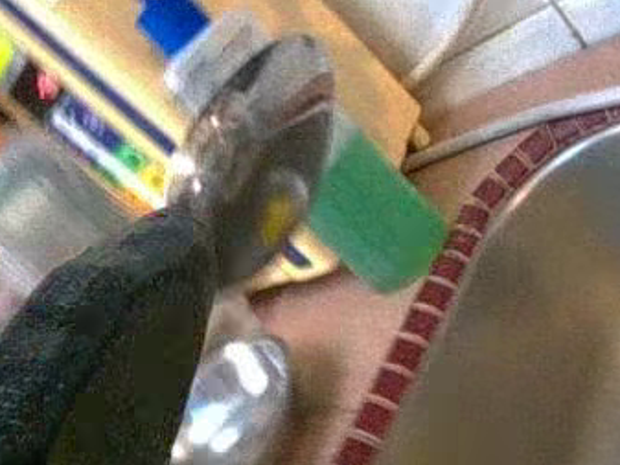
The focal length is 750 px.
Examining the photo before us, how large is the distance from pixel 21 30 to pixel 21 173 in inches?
3.73

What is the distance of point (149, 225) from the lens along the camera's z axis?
9.6 centimetres

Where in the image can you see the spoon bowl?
(252, 153)

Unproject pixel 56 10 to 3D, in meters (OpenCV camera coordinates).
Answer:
(-0.126, -0.112, 0.381)

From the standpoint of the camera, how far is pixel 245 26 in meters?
0.357

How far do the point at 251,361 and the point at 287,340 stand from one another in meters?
0.048

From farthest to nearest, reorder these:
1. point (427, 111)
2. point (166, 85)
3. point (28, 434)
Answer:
point (427, 111) → point (166, 85) → point (28, 434)

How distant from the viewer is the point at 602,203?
383mm

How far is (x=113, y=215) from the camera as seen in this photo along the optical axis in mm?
488

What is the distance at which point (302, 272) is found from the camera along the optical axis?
1.499 feet

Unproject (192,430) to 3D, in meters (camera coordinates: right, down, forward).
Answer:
(-0.070, 0.120, 0.461)

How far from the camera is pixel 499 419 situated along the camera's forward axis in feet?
1.224

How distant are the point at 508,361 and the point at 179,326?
1.072 ft

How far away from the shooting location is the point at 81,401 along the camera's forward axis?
66 millimetres

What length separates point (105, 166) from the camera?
475mm

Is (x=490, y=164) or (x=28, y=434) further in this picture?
(x=490, y=164)

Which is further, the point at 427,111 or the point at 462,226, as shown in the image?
the point at 427,111
